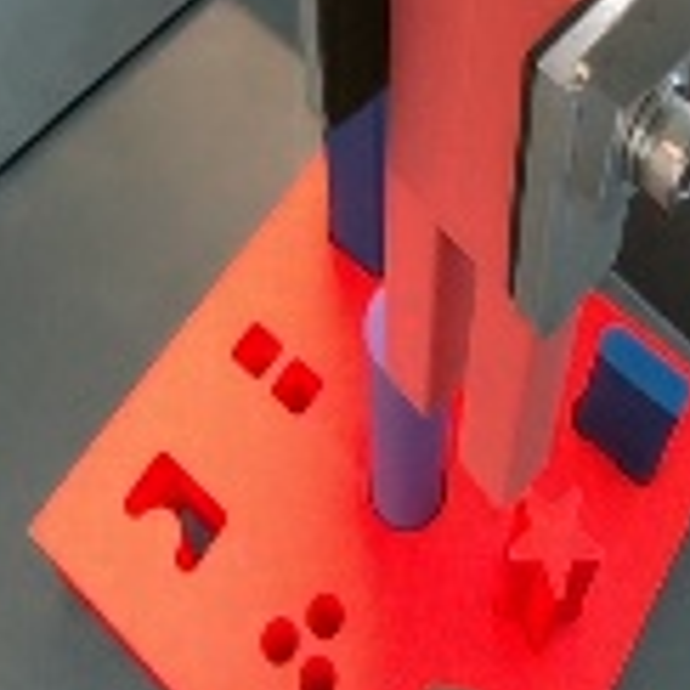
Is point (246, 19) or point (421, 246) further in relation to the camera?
point (246, 19)

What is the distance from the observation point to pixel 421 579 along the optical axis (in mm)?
375

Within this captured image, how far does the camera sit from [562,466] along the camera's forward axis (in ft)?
1.284

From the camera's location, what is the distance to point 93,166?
533 mm

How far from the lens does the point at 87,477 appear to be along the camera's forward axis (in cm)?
40.1

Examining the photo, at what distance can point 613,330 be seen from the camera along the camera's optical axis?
0.358 metres

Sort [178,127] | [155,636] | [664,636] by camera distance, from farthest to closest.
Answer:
[178,127]
[664,636]
[155,636]

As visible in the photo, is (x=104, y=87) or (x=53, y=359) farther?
(x=104, y=87)

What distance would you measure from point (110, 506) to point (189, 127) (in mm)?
211

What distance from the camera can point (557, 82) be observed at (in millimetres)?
104

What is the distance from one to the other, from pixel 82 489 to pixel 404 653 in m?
0.152

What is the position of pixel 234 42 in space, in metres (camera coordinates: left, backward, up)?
(0.069, -0.566, 0.144)

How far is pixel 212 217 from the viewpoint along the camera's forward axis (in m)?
0.515

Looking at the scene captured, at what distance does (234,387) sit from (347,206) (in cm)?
8.3

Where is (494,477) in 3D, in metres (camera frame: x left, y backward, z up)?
(-0.033, -0.190, -0.022)

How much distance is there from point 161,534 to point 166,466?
0.098 feet

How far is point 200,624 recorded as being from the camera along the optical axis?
37.2 centimetres

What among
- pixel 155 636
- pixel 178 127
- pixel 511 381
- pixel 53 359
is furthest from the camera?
pixel 178 127

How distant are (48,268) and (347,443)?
208mm

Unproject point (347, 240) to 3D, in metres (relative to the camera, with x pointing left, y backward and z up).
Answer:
(-0.002, -0.434, 0.038)

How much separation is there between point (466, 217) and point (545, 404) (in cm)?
3.9

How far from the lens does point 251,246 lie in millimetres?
446

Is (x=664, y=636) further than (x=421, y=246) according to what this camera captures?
Yes
